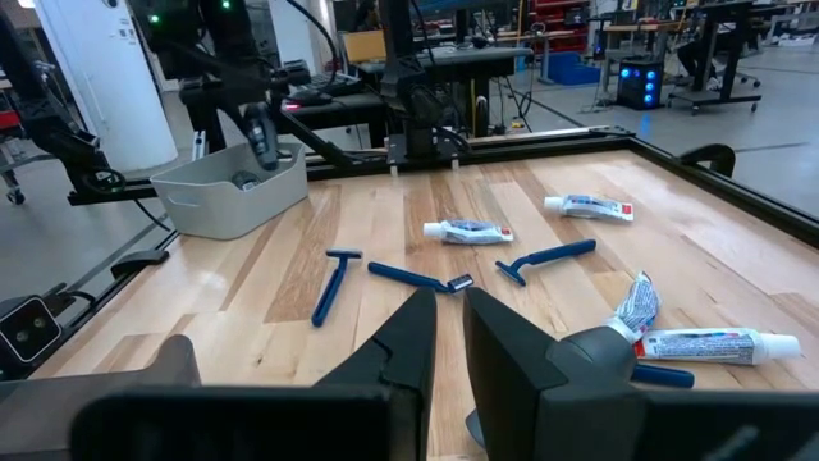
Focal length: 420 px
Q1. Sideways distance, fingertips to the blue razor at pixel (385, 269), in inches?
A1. It comes to 1.5 in left.

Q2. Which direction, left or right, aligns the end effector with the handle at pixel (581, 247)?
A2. Right, that's it.

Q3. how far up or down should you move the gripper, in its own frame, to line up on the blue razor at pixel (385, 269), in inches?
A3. The gripper should go 5.2 in down.

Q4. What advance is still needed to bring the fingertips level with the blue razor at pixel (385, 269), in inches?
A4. 11.7 in.

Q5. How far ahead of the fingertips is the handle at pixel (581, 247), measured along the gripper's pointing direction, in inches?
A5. Roughly 12.1 in.

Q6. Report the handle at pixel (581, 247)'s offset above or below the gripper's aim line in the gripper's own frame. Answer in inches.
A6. The gripper should go 4.4 in down.

